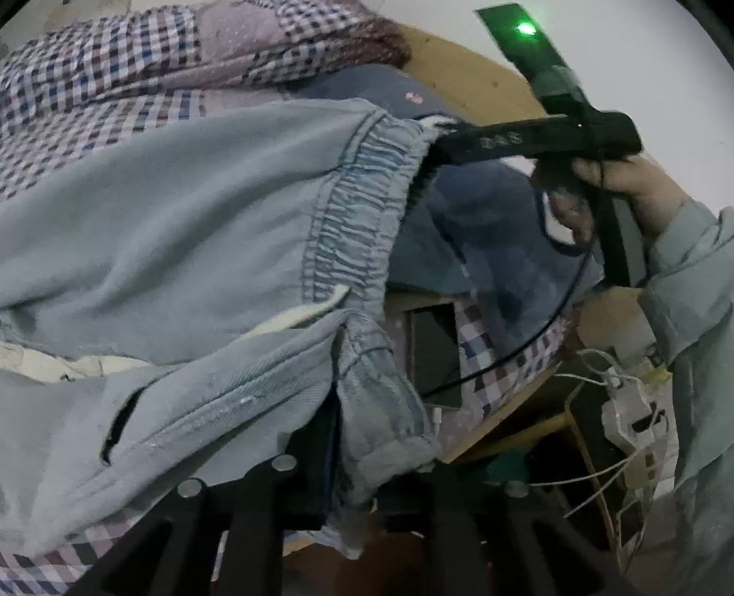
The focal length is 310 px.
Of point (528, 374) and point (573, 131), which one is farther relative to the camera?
point (528, 374)

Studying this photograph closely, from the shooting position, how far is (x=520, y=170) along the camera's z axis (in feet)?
1.536

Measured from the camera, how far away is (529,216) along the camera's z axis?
428 millimetres

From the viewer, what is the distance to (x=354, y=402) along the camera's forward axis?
0.311 feet

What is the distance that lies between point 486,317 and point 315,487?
1.373ft

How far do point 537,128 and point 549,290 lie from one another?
326 mm

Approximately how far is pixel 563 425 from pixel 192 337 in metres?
0.530

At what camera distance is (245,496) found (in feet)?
0.198

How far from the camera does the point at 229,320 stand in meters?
0.137

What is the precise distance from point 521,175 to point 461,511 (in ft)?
1.770

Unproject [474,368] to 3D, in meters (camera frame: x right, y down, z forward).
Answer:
(0.147, 0.093, 0.394)

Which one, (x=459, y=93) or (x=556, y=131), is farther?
(x=459, y=93)

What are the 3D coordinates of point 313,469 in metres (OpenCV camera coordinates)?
(-0.015, 0.048, 0.076)

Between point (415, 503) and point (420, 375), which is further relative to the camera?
point (420, 375)

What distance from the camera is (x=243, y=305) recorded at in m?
0.139

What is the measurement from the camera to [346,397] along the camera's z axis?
98mm

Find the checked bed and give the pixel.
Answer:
[82, 81]

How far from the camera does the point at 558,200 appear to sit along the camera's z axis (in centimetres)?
20.4
